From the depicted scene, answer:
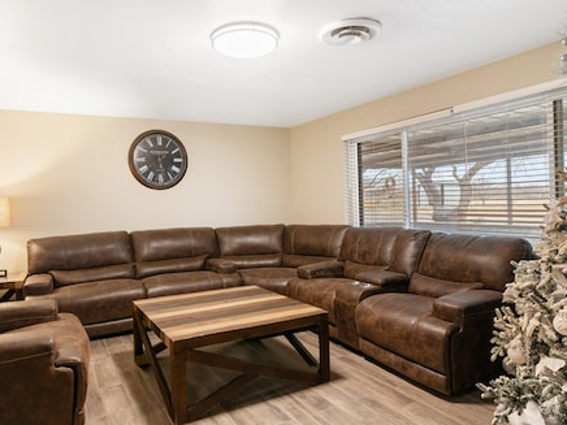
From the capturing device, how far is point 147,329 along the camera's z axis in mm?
2783

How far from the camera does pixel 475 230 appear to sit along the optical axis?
11.5 feet

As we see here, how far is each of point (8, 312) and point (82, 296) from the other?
95cm

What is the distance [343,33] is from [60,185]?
11.5 ft

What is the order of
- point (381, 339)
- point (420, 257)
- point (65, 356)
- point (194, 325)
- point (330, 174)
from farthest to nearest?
point (330, 174)
point (420, 257)
point (381, 339)
point (194, 325)
point (65, 356)

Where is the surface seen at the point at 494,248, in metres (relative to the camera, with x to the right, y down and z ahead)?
(1.54, 0.27, 2.93)

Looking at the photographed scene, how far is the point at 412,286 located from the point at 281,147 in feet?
9.92

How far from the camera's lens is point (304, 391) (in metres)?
2.56

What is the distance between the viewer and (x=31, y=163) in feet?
13.3

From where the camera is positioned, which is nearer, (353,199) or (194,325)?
(194,325)

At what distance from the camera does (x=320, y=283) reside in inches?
144

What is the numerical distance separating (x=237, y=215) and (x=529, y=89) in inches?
141

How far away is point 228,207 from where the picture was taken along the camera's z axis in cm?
529

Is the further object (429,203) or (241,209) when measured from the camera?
(241,209)

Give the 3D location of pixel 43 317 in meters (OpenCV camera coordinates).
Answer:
(-1.68, 0.74, 2.57)

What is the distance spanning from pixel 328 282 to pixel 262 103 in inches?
81.0

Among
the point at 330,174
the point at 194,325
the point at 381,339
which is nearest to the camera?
the point at 194,325

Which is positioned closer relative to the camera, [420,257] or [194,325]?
[194,325]

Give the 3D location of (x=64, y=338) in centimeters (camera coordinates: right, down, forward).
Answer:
(-134, 77, 224)

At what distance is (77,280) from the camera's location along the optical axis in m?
3.78

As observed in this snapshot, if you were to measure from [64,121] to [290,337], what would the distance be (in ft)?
11.4

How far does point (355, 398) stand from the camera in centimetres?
248

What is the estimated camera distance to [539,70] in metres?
2.92
